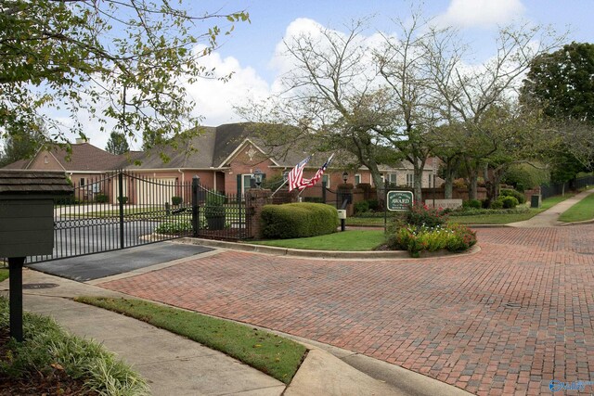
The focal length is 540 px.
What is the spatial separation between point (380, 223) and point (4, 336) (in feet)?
67.5

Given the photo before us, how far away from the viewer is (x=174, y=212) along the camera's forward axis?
18188mm

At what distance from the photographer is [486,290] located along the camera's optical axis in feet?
32.7

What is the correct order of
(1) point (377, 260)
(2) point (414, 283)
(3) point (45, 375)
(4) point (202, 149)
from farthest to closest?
(4) point (202, 149), (1) point (377, 260), (2) point (414, 283), (3) point (45, 375)

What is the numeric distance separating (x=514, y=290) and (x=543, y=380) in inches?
177

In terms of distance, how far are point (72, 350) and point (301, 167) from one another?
16.6 meters

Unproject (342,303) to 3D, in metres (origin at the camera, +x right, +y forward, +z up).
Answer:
(0.79, 9.29, -1.81)

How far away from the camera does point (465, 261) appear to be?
13383 millimetres

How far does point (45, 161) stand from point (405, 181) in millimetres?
34393

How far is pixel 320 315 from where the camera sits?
8.54 metres

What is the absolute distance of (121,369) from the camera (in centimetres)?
493

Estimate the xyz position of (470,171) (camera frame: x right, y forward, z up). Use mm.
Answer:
(10872, 34062, 1691)

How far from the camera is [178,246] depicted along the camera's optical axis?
16.5m

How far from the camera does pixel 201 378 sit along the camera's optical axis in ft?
17.8

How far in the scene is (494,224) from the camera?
946 inches

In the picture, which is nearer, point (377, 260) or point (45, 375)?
point (45, 375)

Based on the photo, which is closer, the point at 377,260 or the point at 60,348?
the point at 60,348

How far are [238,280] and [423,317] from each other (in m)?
4.52

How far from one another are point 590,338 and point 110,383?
19.3 ft

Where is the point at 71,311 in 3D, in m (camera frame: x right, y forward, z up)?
(-3.49, 8.38, -1.75)

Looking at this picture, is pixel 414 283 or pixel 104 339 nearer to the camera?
pixel 104 339

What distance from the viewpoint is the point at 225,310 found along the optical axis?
9.02m

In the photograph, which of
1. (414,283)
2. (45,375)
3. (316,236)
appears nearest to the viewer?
(45,375)
